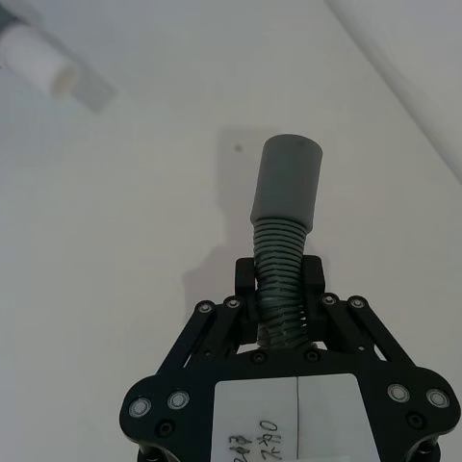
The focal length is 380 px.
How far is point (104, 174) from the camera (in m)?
0.262
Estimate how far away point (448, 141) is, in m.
0.338
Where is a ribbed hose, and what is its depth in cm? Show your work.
Position in the image: (279, 238)
Endpoints: (258, 283), (301, 283)
Size in the image = 301 - 258 = 43 px
Real size ≈ 1.8 cm
Depth = focal length × real size / size in the image = 380 × 1.8 / 43 = 15.9 cm
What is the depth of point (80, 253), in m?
0.239
